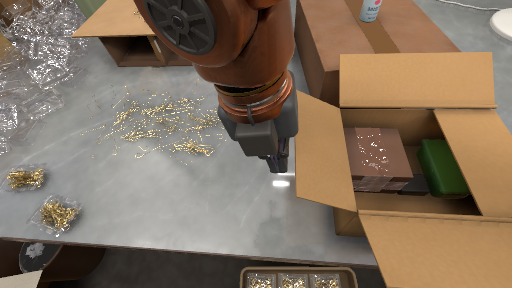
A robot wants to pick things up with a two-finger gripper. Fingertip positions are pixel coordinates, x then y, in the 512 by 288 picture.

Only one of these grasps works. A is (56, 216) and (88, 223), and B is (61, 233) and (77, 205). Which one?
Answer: B

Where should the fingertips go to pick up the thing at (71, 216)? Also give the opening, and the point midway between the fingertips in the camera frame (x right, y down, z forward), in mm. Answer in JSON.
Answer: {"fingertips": [[62, 234], [78, 205]], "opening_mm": 57, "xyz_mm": [-372, 151, 454]}

